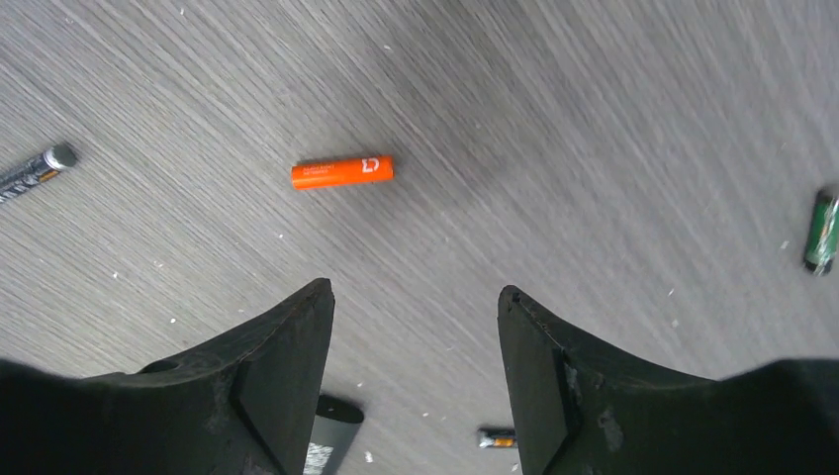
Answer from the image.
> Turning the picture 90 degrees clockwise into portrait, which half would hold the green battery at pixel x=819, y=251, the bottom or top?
Bottom
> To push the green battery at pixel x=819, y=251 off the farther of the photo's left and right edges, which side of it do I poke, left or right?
Right
